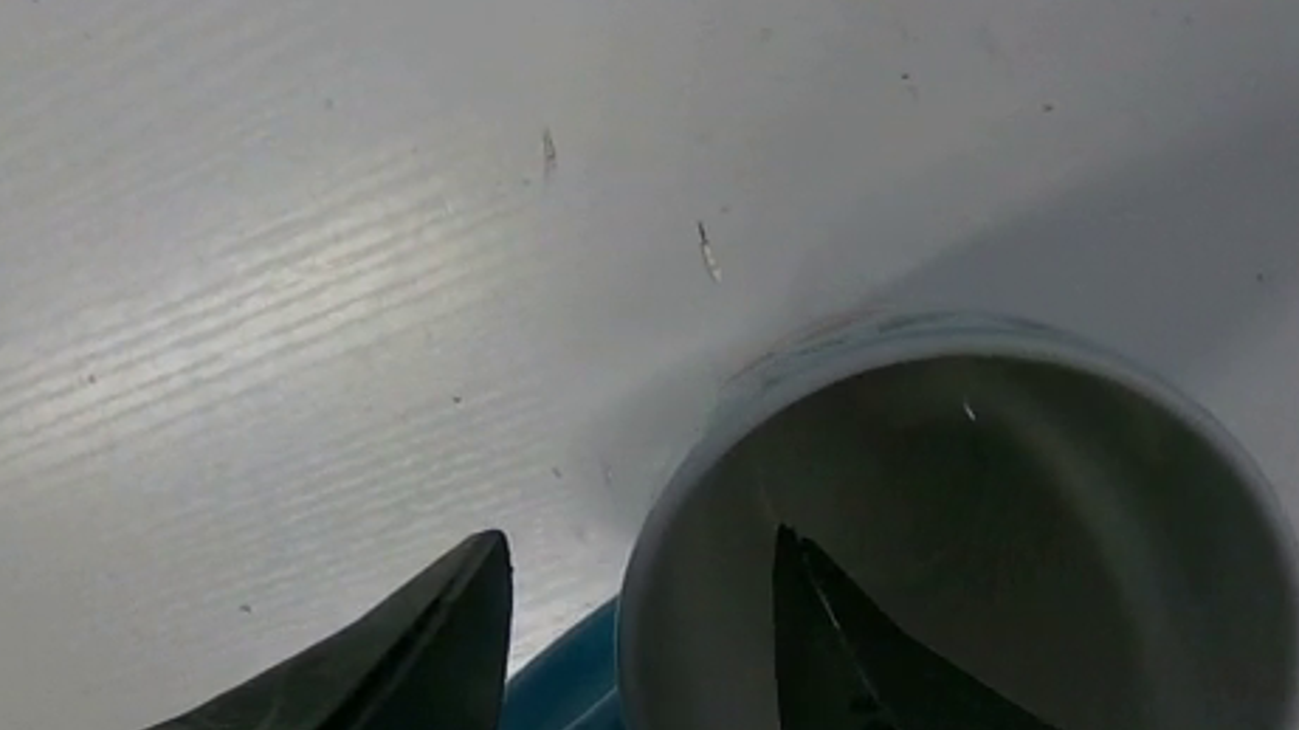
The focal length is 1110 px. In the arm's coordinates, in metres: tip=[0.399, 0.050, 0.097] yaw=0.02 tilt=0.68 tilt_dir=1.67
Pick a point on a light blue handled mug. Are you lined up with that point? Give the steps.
Light blue handled mug: at (1058, 522)
Going straight down, the gripper lands at: (637, 562)
Offset right in the picture ≈ 0.069 m
Offset up in the picture ≈ -0.008 m (measured in the arm's xy plane; from this camera angle, the point appears above the landing spot)
Picture right, in the arm's axes = (cos(yaw), sin(yaw)) = (cos(0.02), sin(0.02)) = (1.000, 0.020)
Picture up, in the arm's axes = (-sin(yaw), cos(yaw)) = (-0.020, 1.000)
Move = offset right × picture right + offset up × picture up = 0.069 × (1.000, 0.020) + (-0.008) × (-0.020, 1.000) = (0.069, -0.007) m
Target = tip + move = (0.399, 0.050) + (0.069, -0.007) = (0.468, 0.043) m
Length of the move = √(0.069² + (-0.007)²) = 0.069 m
Lined up (within 0.02 m)? 0.069 ≥ 0.02, so no
